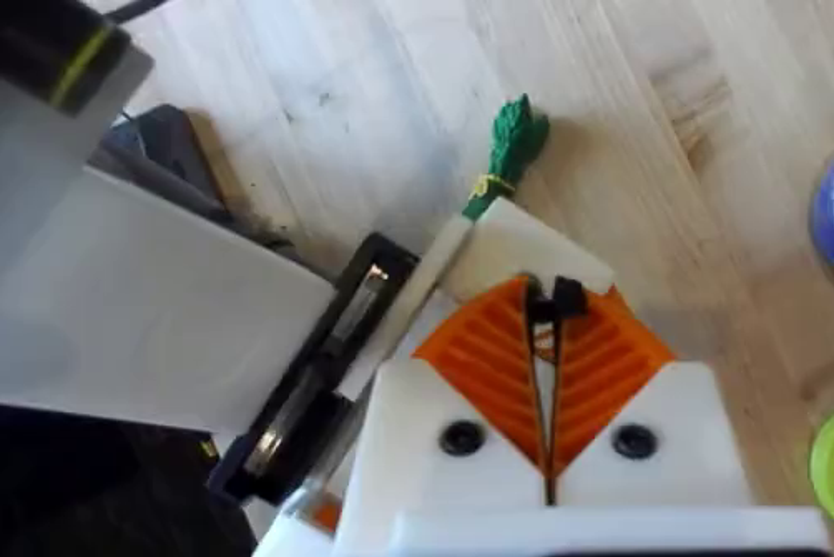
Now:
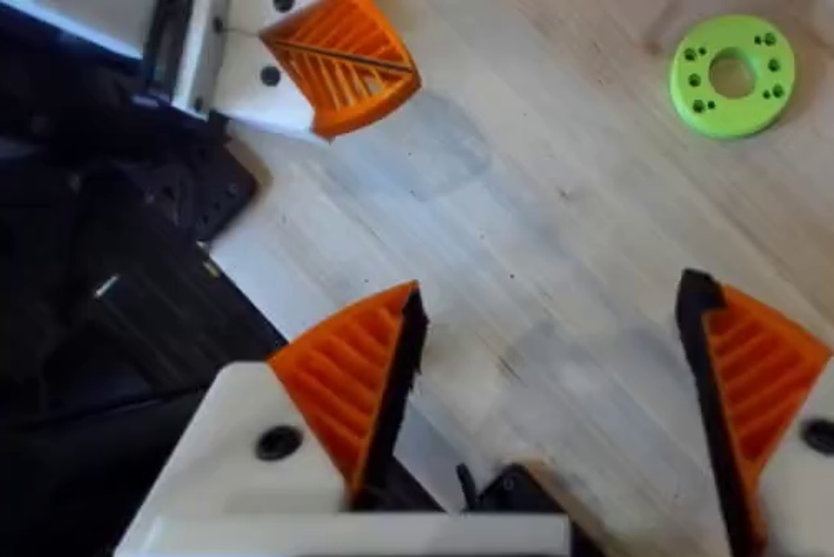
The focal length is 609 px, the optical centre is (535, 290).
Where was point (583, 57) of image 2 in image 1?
[724, 367]
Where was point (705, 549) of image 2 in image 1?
out of view
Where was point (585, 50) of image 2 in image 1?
[729, 360]
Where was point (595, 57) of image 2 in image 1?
[737, 372]
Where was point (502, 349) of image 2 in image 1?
out of view
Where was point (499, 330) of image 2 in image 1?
out of view
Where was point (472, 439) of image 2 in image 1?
out of view
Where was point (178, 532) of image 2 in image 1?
on the gripper
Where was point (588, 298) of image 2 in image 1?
out of view
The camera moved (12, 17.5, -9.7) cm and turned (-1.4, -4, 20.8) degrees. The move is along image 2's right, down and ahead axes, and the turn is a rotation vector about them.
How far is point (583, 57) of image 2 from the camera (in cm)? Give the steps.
Same point in image 1: (724, 367)
Lens distortion: small
Corrected for the turn = (724, 367) rotated by (1.4, 4, -20.8) degrees = (783, 272)
Shift in y = 272 - 57 = 215 px
Pixels from centre = 272 - 290 = -18 px
Depth = (focal length * move down - pixels from centre * move ahead) / shift = (609 * 17.5 - (-18) * (-9.7)) / 215 = (10657.5 - 174.6) / 215 = 10482.9 / 215 = 48.8 cm
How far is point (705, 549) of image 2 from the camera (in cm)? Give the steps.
Same point in image 1: out of view, so can't triangulate
Estimated depth ≈ 45.6 cm
